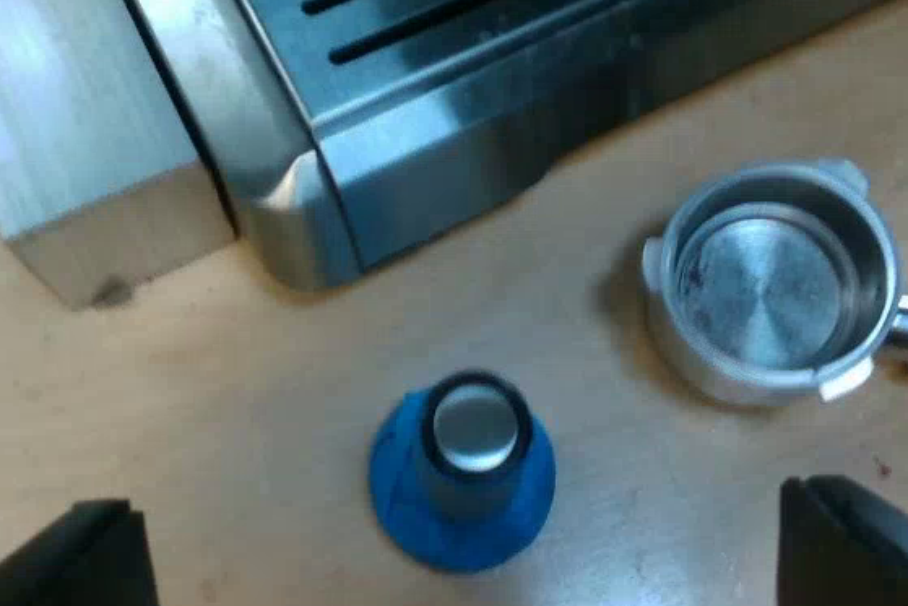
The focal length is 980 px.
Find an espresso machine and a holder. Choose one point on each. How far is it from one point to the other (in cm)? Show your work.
Espresso machine: at (445, 75), depth ≈ 24.5 cm
Holder: at (770, 278), depth ≈ 27.1 cm
Difference across the image ≈ 10.2 cm
Depth difference = 27.1 − 24.5 = 2.6 cm
Total distance = √(difference across the image² + depth difference²) = √(10.2² + 2.6²) = 10.5 cm
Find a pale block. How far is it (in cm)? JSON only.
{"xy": [56, 124], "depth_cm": 24.4}
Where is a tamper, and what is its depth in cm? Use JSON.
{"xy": [462, 473], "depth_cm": 20.6}
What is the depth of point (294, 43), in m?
0.245
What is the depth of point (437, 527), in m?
0.252
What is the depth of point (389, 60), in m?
0.245
